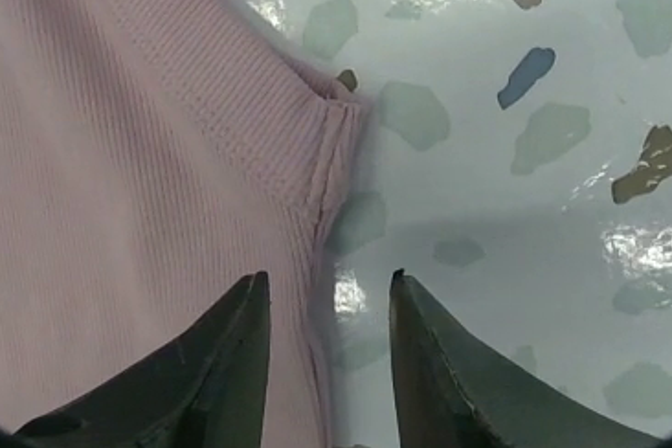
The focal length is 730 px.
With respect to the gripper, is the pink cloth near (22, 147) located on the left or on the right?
left

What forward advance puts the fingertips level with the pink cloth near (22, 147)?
approx. 5.8 cm

